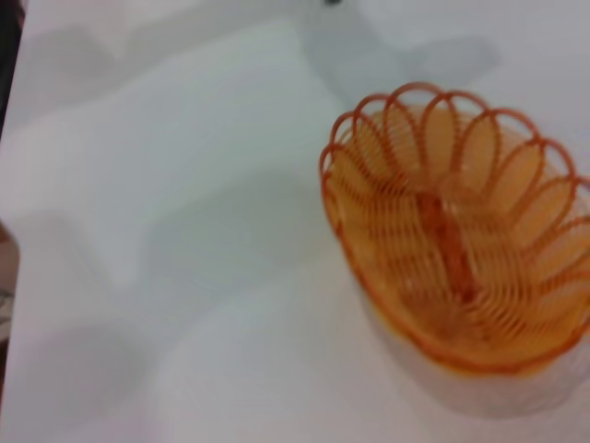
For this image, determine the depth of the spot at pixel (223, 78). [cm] Maybe 45.9cm.
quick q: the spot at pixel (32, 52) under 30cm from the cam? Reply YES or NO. NO
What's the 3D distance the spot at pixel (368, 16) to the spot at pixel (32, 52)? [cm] approx 29.8cm
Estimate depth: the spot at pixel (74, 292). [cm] It's roughly 32.2cm from the lens.
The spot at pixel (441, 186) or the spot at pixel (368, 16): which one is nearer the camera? That would be the spot at pixel (441, 186).
